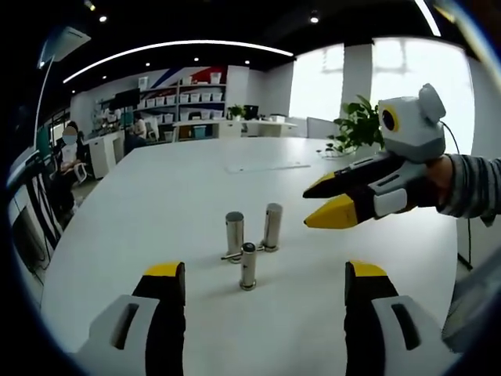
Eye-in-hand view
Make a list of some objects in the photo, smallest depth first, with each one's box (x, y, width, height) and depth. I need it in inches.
1. metal cylinder: [240, 243, 18, 48], 6.1 in
2. metal cylinder: [225, 212, 19, 51], 6.7 in
3. metal cylinder: [261, 203, 22, 49], 7.6 in
4. green potted plant: [326, 96, 58, 58], 26.1 in
5. green potted plant: [228, 105, 18, 16], 120.2 in
6. white storage bin: [155, 96, 10, 11], 144.8 in
7. white storage bin: [165, 95, 10, 11], 149.5 in
8. white storage bin: [179, 94, 10, 9], 154.8 in
9. white storage bin: [164, 114, 10, 9], 157.4 in
10. white storage bin: [190, 93, 10, 10], 159.4 in
11. white storage bin: [211, 72, 11, 12], 163.1 in
12. white storage bin: [201, 92, 10, 10], 164.9 in
13. white storage bin: [211, 92, 11, 10], 172.6 in
14. white storage bin: [200, 110, 11, 10], 175.9 in
15. white storage bin: [212, 110, 11, 10], 182.1 in

